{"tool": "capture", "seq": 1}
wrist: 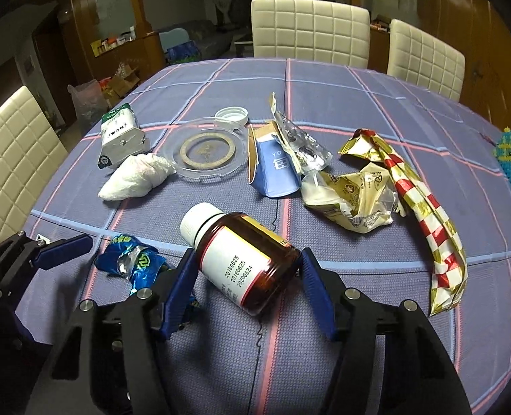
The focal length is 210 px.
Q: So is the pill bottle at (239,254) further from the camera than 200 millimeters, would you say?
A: nope
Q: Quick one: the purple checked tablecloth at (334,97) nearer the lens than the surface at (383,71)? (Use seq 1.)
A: yep
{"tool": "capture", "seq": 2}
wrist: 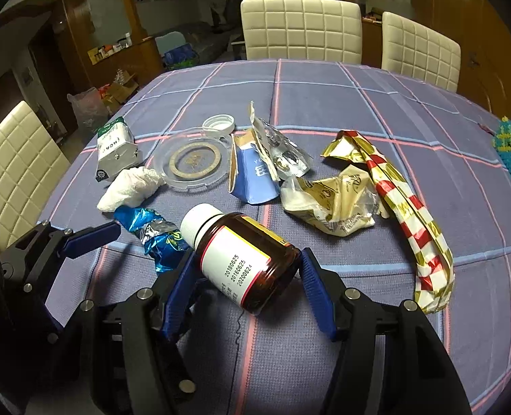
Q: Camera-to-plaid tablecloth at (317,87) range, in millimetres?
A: 317 millimeters
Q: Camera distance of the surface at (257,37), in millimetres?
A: 509 millimeters
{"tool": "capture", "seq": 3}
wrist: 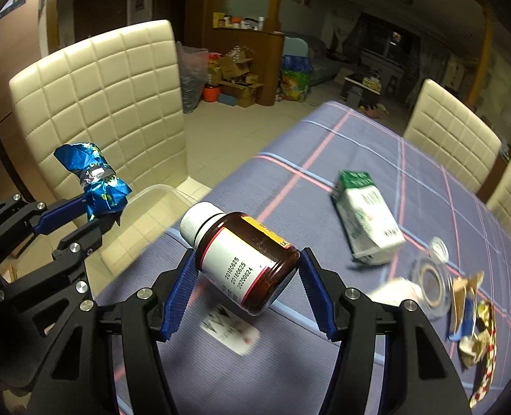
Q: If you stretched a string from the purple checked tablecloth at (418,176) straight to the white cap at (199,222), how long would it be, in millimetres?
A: 435 millimeters
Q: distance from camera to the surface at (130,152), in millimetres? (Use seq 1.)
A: 200 millimeters
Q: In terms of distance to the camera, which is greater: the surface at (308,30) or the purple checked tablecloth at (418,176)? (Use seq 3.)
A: the surface at (308,30)
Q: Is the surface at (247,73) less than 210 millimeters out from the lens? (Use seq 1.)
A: nope
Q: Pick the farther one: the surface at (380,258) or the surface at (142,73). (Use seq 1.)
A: the surface at (142,73)
